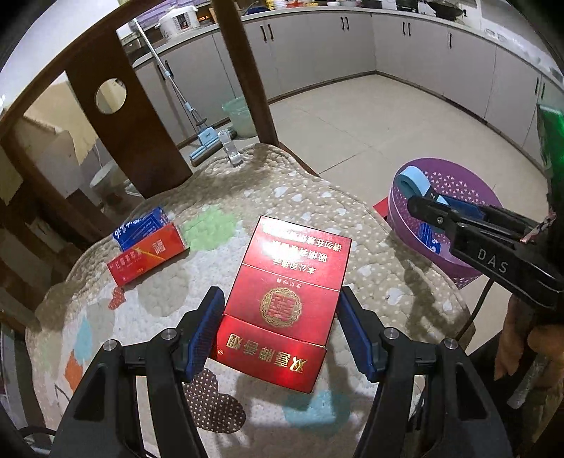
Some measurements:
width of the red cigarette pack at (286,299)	0.054 meters.
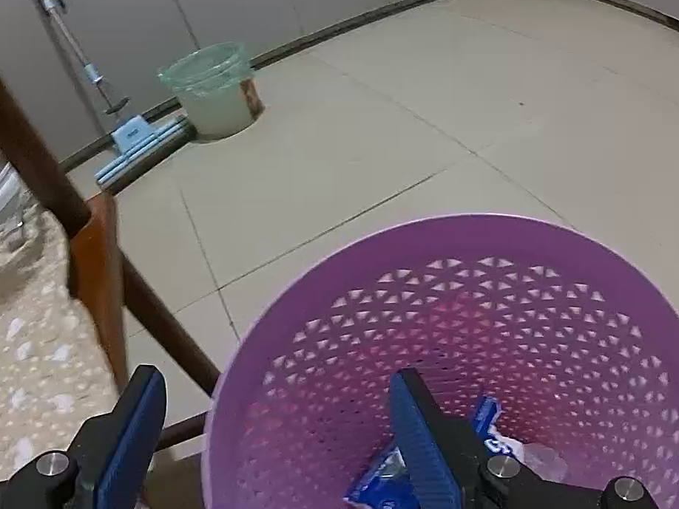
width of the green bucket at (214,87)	0.223 meters.
